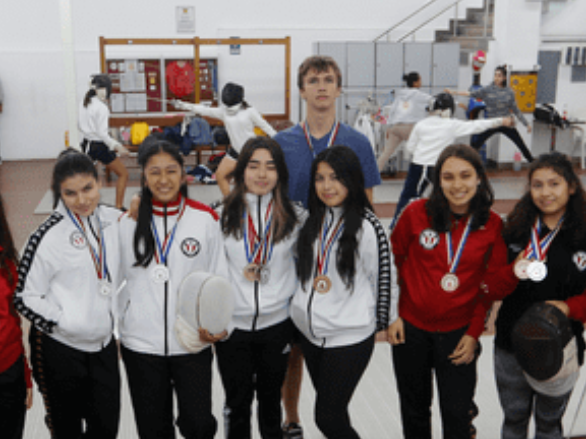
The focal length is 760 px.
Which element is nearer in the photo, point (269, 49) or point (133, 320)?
point (133, 320)

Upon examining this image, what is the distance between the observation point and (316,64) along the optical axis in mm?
3340

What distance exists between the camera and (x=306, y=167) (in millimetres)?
3427

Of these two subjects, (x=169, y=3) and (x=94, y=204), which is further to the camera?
(x=169, y=3)

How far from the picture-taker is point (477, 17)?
44.5 ft

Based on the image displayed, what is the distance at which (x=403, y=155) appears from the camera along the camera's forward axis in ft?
39.5

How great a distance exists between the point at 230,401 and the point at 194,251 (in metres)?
0.71

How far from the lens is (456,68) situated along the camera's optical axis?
40.3 feet

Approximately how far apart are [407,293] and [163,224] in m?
0.99

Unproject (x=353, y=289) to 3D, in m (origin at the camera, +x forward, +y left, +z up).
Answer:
(2.97, -0.23, -0.28)

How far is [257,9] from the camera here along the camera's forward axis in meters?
13.7

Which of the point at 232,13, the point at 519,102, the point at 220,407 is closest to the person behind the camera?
the point at 220,407

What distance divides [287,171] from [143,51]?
10693 mm

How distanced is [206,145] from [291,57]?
12.7ft

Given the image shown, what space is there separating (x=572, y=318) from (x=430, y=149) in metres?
4.20

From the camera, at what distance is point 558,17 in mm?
12588

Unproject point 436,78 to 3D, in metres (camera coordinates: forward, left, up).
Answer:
(12.23, -2.27, 2.22)

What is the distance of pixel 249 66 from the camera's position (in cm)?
1375

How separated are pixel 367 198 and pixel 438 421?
151cm

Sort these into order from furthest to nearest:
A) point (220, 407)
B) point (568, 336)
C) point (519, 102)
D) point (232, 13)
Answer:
1. point (232, 13)
2. point (519, 102)
3. point (220, 407)
4. point (568, 336)

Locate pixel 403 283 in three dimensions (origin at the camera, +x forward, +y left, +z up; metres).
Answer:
(3.05, -0.44, -0.26)

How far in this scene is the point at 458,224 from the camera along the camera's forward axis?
2910 millimetres

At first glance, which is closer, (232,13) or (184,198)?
(184,198)
